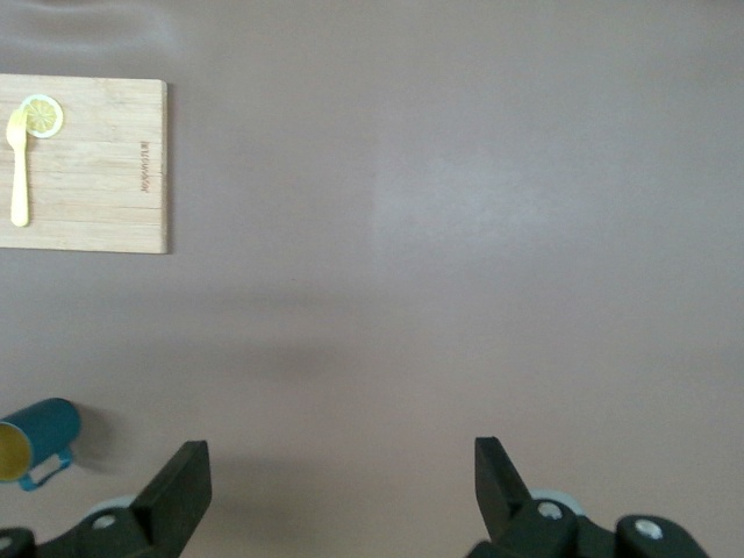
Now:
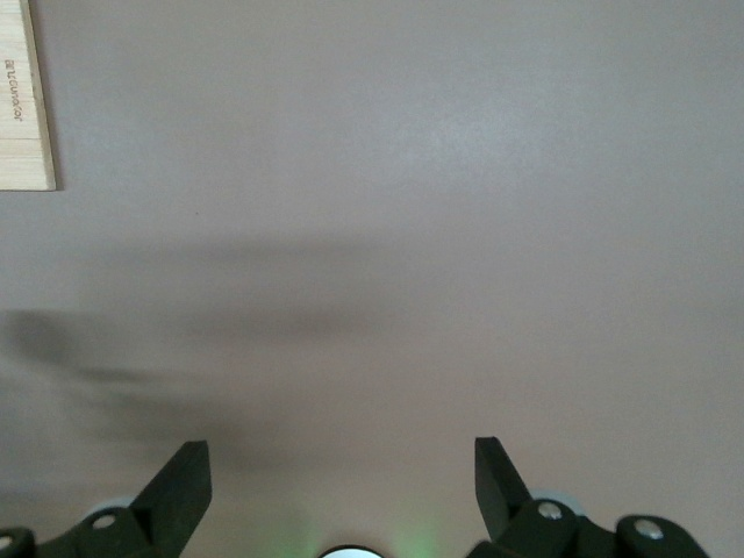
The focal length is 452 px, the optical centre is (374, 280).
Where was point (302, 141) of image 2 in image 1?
[397, 218]
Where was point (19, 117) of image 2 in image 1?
[145, 190]
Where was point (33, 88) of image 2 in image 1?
[161, 165]
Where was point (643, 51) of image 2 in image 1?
[703, 151]
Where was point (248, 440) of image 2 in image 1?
[322, 499]
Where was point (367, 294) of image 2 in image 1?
[448, 360]
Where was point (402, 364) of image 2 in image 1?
[478, 428]
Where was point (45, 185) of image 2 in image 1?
[159, 249]
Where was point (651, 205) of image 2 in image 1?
[713, 285]
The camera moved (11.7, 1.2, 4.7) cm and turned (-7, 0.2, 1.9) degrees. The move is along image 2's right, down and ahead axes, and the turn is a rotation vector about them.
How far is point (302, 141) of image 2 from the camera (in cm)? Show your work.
Same point in image 1: (397, 218)
Lens distortion: small
Without the rotation = (397, 218) rotated by (7, -0.2, -1.9) degrees = (393, 160)
Parallax in x = 393 - 302 = 91 px
Pixels from centre = 393 - 374 = 19 px
Depth = (focal length * move right - pixels from centre * move ahead) / parallax = (452 * 11.7 - 19 * 4.7) / 91 = (5288.4 - 89.3) / 91 = 5199.1 / 91 = 57.1 cm
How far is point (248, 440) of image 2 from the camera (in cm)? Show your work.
Same point in image 1: (322, 499)
Lens distortion: small
Without the rotation = (322, 499) rotated by (7, -0.2, -1.9) degrees = (329, 436)
Parallax in x = 329 - 248 = 81 px
Pixels from centre = 329 - 374 = -45 px
Depth = (focal length * move right - pixels from centre * move ahead) / parallax = (452 * 11.7 - (-45) * 4.7) / 81 = (5288.4 - (-211.5)) / 81 = 5499.9 / 81 = 67.9 cm
